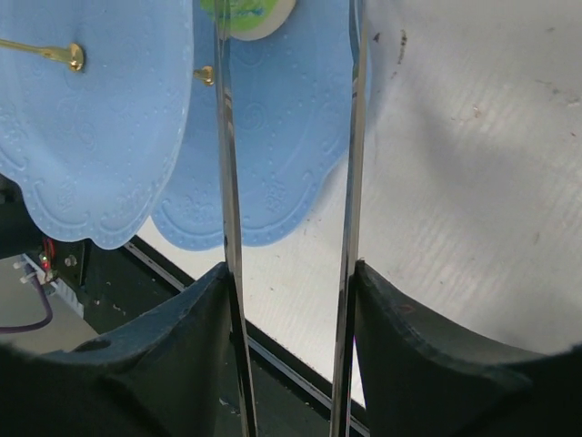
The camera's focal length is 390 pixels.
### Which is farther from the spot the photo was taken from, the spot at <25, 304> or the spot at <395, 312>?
The spot at <25, 304>.

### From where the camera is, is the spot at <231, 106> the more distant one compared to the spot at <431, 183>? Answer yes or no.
Yes.

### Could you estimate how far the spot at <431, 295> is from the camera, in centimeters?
24.2 cm.

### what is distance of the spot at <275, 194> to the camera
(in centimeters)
27.8 cm.

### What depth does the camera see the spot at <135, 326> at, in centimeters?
8.6 cm.

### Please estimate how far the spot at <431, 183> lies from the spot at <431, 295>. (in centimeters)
7.0 cm.

